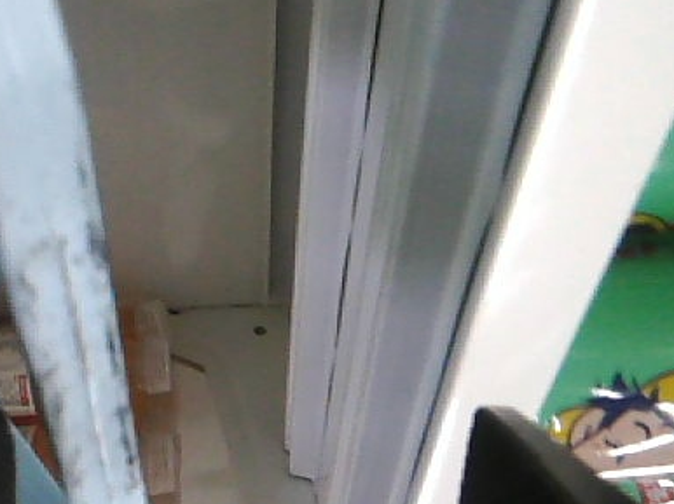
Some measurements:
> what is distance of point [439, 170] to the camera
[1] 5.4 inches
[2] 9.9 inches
1
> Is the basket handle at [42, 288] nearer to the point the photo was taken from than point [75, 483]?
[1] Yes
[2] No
1
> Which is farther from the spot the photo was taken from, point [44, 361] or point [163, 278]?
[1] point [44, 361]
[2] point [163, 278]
2
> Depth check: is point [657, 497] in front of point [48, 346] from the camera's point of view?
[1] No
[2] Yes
1
